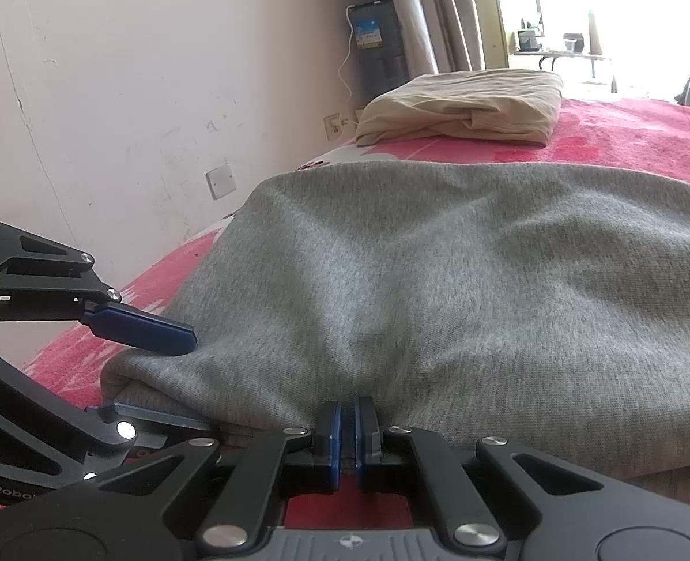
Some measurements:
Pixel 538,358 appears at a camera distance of 0.133 metres.
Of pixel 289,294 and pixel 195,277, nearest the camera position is pixel 289,294.
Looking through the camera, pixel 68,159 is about 0.822 metres away.
